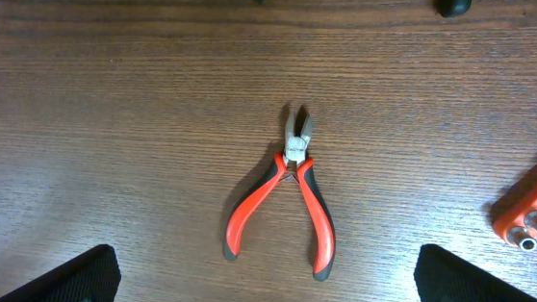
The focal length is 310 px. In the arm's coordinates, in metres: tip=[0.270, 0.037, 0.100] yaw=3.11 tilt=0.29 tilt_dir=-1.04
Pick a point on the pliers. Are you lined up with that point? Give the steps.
Pliers: pixel (296, 142)
Spot straight below the gripper: (288, 172)
Offset right in the image ≈ 0.004 m
Offset up in the image ≈ 0.019 m
Image right, in the arm's axes = (cos(yaw), sin(yaw)) = (cos(3.11), sin(3.11)) = (-1.000, 0.032)
Image up, in the arm's axes = (-sin(yaw), cos(yaw)) = (-0.032, -1.000)
Move = offset right × image right + offset up × image up = 0.004 × (-1.000, 0.032) + 0.019 × (-0.032, -1.000) = (-0.005, -0.019) m
New position = tip + move = (0.270, 0.037) + (-0.005, -0.019) = (0.265, 0.018) m
Distance to move = √((-0.005)² + (-0.019)²) = 0.01965 m
Lined up (within 0.02 m)? 0.01965 < 0.02, so yes
